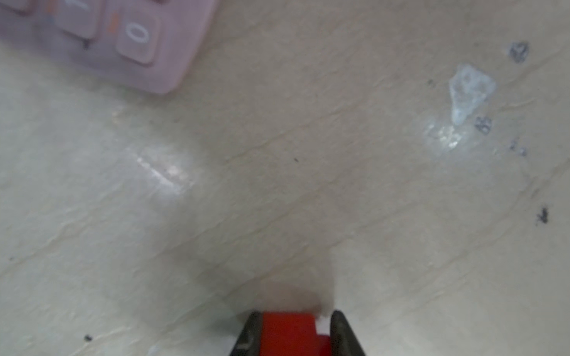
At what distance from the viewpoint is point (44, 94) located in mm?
67

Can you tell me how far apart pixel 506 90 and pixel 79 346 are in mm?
163

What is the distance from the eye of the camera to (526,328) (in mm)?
119

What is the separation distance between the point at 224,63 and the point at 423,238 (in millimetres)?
89

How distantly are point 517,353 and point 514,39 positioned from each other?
0.135m

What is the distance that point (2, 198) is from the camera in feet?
0.240

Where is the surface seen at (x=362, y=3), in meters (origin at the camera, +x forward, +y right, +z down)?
(0.070, 0.022, -0.045)

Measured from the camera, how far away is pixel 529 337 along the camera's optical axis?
121mm

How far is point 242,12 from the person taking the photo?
6.7 centimetres

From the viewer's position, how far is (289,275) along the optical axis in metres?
0.092

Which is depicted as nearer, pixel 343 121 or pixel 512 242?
pixel 343 121

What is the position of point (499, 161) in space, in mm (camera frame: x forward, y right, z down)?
(91, 78, -6)

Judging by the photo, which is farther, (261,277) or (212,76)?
(261,277)

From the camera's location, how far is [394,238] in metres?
0.094

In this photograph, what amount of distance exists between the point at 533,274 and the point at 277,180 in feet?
0.396

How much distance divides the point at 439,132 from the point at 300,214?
0.174ft

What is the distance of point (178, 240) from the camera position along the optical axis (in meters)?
0.083

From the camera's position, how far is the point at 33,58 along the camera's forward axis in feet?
0.213

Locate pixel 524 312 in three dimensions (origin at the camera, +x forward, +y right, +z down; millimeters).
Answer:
(115, 110, 58)

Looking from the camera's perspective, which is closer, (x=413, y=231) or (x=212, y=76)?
(x=212, y=76)

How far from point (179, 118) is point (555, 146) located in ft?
0.431
